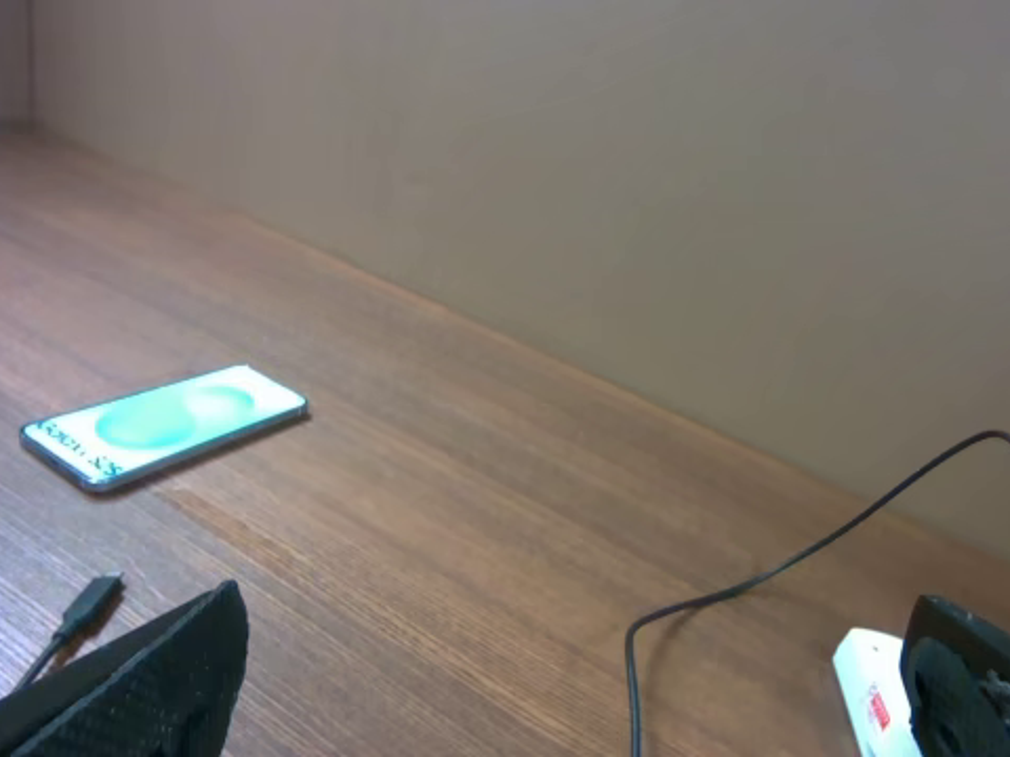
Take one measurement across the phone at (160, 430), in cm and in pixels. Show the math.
Real size ≈ 14.5 cm
Endpoints: (46, 463), (296, 393)
Size in the image = √((296 - 46)² + (463 - 393)²) = 260 px
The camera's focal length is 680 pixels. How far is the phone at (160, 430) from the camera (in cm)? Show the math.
Depth = focal length · real size / size in the image = 680 · 14.5 / 260 = 37.9 cm
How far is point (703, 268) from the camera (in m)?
0.605
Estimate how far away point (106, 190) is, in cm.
73.1
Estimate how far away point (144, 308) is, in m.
0.528
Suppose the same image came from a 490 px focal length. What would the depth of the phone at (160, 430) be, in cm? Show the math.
Depth = focal length · real size / size in the image = 490 · 14.5 / 260 = 27.3 cm
